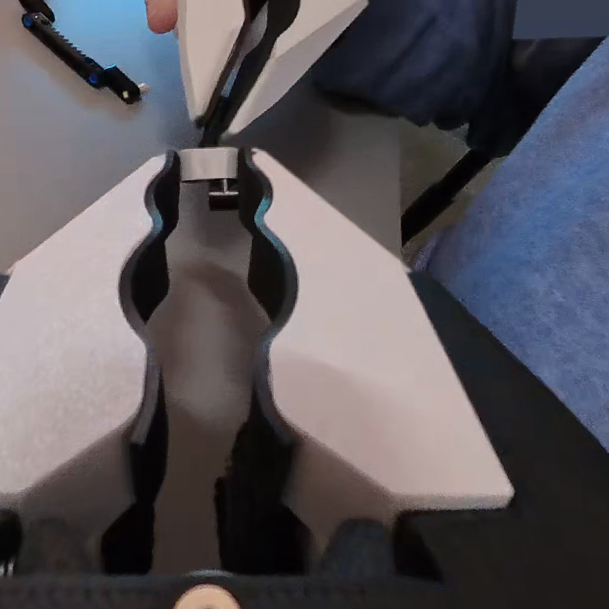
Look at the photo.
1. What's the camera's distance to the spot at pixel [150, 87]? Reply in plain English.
The range from the camera to the spot at pixel [150, 87] is 11.6 inches.
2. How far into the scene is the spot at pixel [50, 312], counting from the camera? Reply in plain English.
The photo places the spot at pixel [50, 312] at a depth of 3.3 inches.
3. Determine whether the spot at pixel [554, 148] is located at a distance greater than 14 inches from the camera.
no
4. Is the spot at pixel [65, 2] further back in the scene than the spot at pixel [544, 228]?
yes
